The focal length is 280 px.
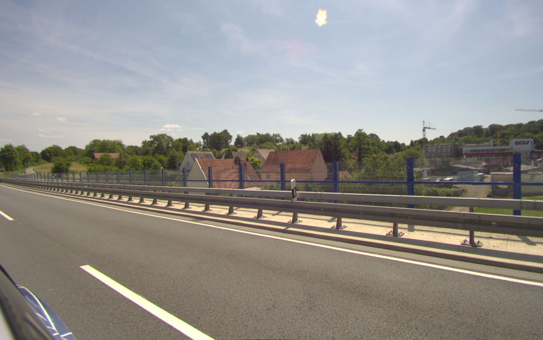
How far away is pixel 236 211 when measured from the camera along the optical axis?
9715mm

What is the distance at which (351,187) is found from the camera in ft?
128

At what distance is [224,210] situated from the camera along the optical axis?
33.9 ft

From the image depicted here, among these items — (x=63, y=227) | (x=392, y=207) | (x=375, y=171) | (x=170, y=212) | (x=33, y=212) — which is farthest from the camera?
(x=375, y=171)

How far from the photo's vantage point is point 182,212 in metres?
10.4

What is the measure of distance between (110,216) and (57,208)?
16.8 ft

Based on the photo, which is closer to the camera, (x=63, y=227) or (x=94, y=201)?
(x=63, y=227)

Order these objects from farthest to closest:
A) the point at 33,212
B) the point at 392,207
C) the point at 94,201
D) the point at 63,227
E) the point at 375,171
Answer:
the point at 375,171, the point at 94,201, the point at 33,212, the point at 63,227, the point at 392,207

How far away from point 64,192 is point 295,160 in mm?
52298

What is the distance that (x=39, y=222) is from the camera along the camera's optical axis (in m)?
9.44

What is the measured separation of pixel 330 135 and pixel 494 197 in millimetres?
76136

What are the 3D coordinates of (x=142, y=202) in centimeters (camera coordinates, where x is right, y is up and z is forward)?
(-616, -159, 1391)

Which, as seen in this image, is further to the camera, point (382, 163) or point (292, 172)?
point (292, 172)

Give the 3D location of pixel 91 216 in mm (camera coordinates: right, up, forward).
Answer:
(-6512, -1724, 10470)

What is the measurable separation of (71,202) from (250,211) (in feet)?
41.4

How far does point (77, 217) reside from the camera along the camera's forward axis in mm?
10344

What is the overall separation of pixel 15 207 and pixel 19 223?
6927 mm

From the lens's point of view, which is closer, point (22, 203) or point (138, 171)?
point (22, 203)

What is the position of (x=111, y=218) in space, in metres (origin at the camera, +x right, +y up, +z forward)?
(-5.58, -1.70, 10.11)

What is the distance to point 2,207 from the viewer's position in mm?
14359

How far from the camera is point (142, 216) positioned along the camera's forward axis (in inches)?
423

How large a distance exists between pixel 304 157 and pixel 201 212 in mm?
60085

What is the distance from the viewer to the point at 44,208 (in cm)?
1378
